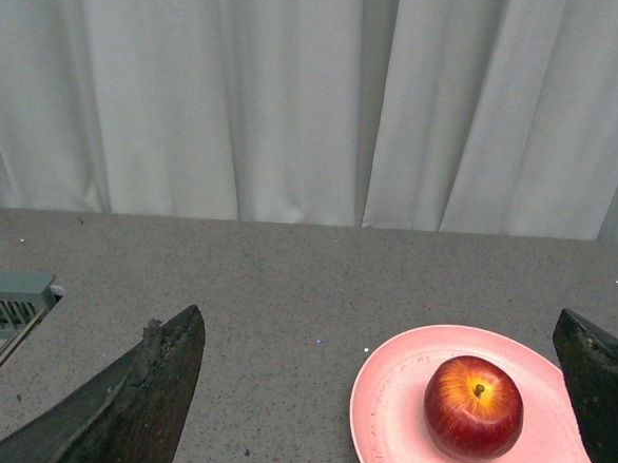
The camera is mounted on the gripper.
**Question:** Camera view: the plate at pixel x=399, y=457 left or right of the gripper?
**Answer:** right

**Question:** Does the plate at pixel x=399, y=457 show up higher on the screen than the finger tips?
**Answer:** no

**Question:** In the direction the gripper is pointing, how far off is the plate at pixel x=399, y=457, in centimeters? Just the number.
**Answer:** 14.1

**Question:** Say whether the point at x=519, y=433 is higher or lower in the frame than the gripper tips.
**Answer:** lower

